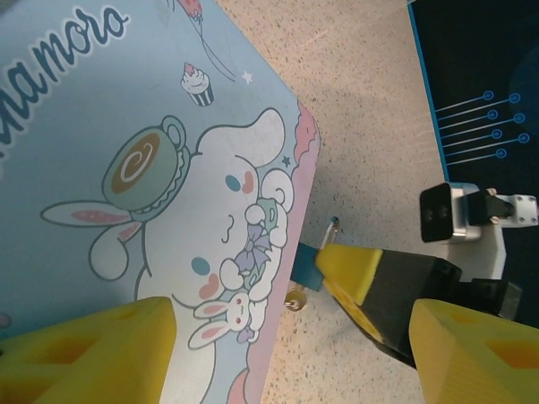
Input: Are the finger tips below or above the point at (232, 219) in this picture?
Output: below
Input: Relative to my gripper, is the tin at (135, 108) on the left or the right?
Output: left
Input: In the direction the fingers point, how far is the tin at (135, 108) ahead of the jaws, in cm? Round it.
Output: approximately 4 cm
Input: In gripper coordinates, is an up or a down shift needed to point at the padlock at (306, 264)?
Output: down
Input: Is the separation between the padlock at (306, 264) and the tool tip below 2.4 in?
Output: no
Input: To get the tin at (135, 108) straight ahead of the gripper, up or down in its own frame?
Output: up
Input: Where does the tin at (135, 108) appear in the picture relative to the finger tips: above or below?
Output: above
